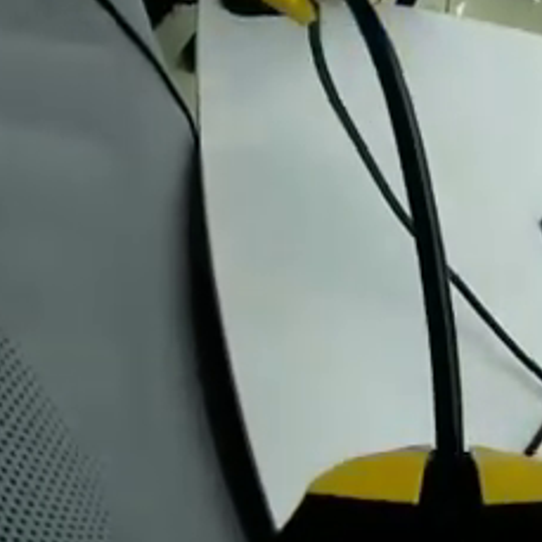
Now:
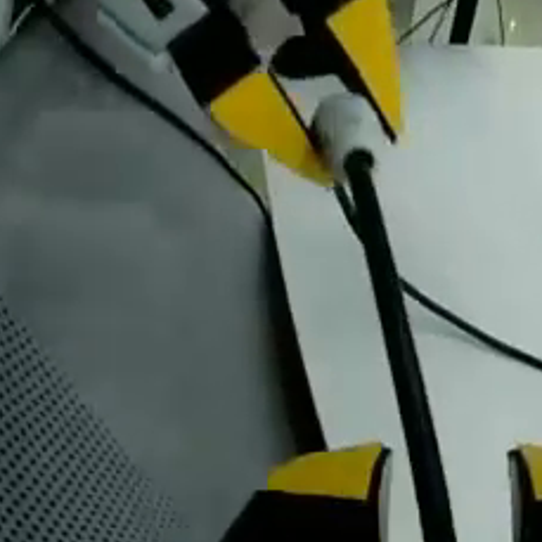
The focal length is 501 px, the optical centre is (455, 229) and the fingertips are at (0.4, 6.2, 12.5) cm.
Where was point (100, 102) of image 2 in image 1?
[57, 3]
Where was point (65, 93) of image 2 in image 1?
out of view
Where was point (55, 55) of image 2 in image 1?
out of view
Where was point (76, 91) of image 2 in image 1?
out of view
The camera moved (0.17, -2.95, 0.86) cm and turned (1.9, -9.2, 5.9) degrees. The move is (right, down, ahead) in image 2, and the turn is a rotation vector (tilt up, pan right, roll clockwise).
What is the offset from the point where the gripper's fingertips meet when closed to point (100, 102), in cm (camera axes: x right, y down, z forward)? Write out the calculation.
Match in image 1: (57, 3)
Lens distortion: too large to triangulate
Depth ≈ 20.4 cm
Right of the camera ≈ -18.2 cm
Down from the camera ≈ -6.5 cm
From the fingertips = (right, down, depth) - fingertips = (-18.2, -6.5, 20.4) - (0.4, 6.2, 12.5) = (-18.6, -12.7, 7.9) cm
Between the fingers? no
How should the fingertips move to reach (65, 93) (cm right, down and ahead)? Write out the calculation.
Match in image 1: out of view, so can't triangulate
Depth ≈ 17.6 cm
Right of the camera ≈ -18.4 cm
Down from the camera ≈ -6.4 cm
From the fingertips = (right, down, depth) - fingertips = (-18.4, -6.4, 17.6) - (0.4, 6.2, 12.5) = (-18.8, -12.6, 5.1) cm
Between the fingers? no
